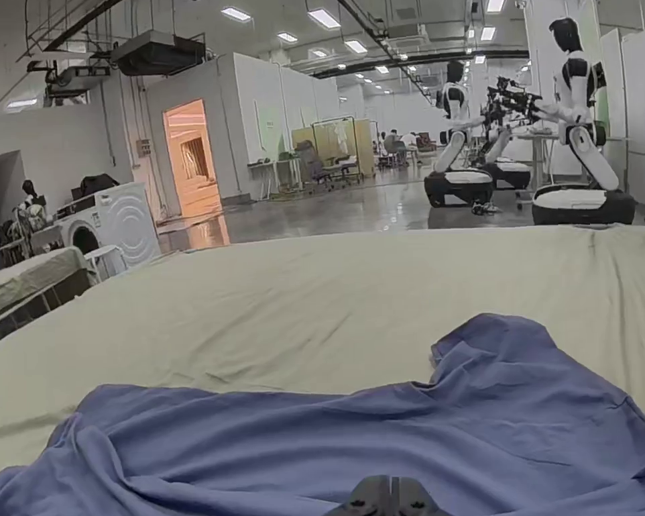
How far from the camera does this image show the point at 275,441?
0.331 meters

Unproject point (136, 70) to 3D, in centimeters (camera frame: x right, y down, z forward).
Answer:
(-366.1, -369.5, 645.1)

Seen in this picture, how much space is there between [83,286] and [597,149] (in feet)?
11.023

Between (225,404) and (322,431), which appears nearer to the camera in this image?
(322,431)

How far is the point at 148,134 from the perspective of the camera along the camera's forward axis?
7.855 m

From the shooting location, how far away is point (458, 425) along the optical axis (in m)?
0.303

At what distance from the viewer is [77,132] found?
669.7 centimetres

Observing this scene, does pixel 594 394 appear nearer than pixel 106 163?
Yes

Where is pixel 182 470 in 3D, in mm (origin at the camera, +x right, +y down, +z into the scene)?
(-138, 189, 306)

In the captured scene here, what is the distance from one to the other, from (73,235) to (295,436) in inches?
124.49

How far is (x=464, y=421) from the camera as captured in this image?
30.5cm

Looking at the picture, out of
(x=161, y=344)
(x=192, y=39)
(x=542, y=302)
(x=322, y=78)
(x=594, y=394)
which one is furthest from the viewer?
(x=322, y=78)

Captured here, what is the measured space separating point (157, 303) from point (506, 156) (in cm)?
527.3

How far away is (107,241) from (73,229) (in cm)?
39.9

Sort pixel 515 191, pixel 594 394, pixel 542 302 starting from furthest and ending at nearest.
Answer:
pixel 515 191
pixel 542 302
pixel 594 394

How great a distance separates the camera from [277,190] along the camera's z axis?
26.286 feet

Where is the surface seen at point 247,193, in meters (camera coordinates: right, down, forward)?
(-1.565, -1.342, 7.827)

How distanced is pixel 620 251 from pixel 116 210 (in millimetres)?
3124

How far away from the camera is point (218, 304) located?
2.485 feet

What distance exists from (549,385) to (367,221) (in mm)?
3979

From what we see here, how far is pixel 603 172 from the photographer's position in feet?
6.789

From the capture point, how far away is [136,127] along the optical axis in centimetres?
748.6

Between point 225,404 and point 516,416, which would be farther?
point 225,404
